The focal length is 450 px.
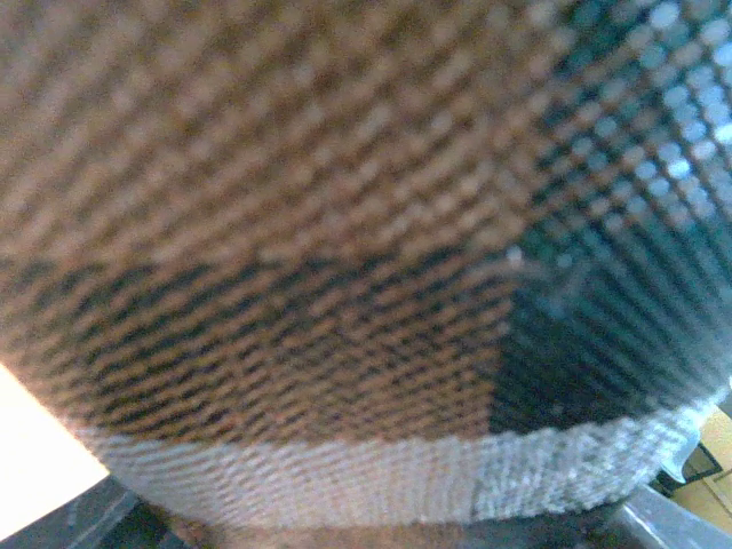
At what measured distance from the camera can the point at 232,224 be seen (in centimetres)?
4.5

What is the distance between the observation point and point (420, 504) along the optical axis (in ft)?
0.202

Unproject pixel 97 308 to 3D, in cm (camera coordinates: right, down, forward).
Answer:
(-2.8, 0.3, 4.7)

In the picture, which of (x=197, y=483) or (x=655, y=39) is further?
(x=197, y=483)

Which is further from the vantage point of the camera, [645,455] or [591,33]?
[645,455]

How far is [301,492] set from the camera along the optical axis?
0.196 feet

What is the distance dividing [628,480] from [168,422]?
0.061 metres

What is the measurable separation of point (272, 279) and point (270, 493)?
31 mm

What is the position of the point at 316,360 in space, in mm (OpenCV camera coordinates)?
(-5, 10, 51)

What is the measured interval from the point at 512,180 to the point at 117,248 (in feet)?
0.132

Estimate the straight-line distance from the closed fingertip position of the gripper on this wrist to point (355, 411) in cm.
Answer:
4.5

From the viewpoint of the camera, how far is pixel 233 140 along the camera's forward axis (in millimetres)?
42

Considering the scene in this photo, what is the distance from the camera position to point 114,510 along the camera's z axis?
60 mm

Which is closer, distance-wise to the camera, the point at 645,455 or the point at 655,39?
the point at 655,39

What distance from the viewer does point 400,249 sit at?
0.046 m

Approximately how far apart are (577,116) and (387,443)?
0.138 ft

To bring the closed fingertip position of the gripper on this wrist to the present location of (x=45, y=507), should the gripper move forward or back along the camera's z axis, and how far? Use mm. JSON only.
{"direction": "forward", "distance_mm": 162}

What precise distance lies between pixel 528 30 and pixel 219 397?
0.049 m

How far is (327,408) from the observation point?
2.12 inches

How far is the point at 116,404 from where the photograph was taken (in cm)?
5.3

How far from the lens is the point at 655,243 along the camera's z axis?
0.045 metres

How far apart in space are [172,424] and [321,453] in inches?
0.73

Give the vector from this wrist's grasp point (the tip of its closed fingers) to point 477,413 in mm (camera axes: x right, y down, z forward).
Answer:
(13, -18, -41)

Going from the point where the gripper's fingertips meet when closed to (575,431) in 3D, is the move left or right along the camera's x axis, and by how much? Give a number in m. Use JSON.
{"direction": "right", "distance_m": 0.025}

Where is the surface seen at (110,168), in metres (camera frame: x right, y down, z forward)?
(-0.024, -0.010, 0.042)
